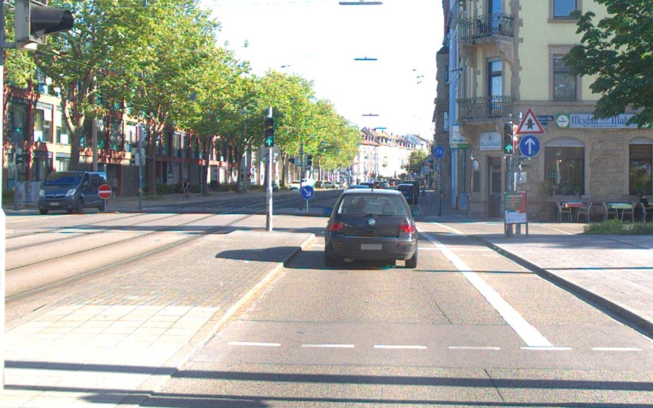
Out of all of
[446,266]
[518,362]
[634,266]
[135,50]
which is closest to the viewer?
[518,362]

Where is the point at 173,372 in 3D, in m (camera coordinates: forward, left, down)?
(7.39, 1.23, 1.30)

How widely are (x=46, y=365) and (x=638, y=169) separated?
138ft

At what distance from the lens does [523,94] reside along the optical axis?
39.3 m

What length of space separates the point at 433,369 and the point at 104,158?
230ft

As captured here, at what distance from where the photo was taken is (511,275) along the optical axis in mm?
15205

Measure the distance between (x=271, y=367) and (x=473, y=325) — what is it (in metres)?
3.14

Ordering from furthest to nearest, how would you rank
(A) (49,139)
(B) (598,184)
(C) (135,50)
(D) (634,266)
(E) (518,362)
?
(A) (49,139)
(C) (135,50)
(B) (598,184)
(D) (634,266)
(E) (518,362)

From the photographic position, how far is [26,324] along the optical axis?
9482 millimetres

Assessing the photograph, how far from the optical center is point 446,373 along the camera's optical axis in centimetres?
741

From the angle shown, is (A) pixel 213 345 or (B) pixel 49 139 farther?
(B) pixel 49 139

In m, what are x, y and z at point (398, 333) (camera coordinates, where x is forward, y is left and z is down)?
(9.23, -0.76, 1.28)

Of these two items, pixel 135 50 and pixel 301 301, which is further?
pixel 135 50

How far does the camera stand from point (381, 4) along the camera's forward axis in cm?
3367

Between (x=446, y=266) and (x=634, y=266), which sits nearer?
(x=634, y=266)

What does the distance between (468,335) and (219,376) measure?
2962 millimetres

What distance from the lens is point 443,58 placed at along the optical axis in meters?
70.4

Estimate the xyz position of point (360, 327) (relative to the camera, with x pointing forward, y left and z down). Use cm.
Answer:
(963, -37, 127)

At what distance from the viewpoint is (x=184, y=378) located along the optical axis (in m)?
7.22

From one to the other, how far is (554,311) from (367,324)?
2606 millimetres

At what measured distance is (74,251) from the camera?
19828 millimetres

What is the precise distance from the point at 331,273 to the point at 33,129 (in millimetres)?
50603

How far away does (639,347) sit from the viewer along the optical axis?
840cm
